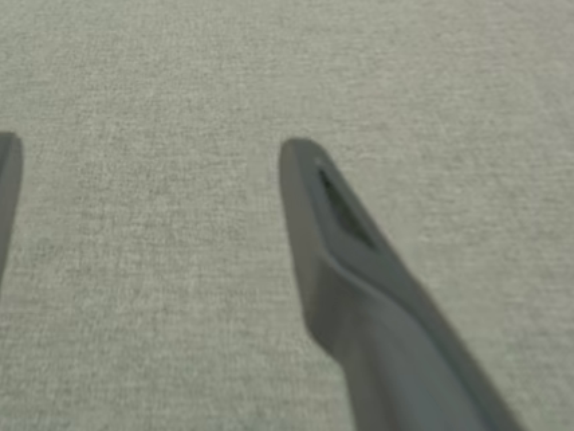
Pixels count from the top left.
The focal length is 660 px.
[request] Is the surface at (15,298) less than 30cm away from where the picture was taken?
[reply] Yes.
[request] The surface at (46,387) or the surface at (451,288): which one is farther away from the camera?
[reply] The surface at (451,288).
[request] How far does the camera sit from the surface at (566,348)?
[reply] About 17.7cm.
[request] Depth to the surface at (455,238), please.
[reply] About 20.0cm.
[request] So is the surface at (23,348) further from the camera than 30cm, would you say?
[reply] No.
[request] Q: distance between the surface at (455,238) and the surface at (101,254)?
[reply] About 10.1cm.
[request] What's the distance from my viewpoint to the surface at (101,254)?
[reply] About 19.1cm.
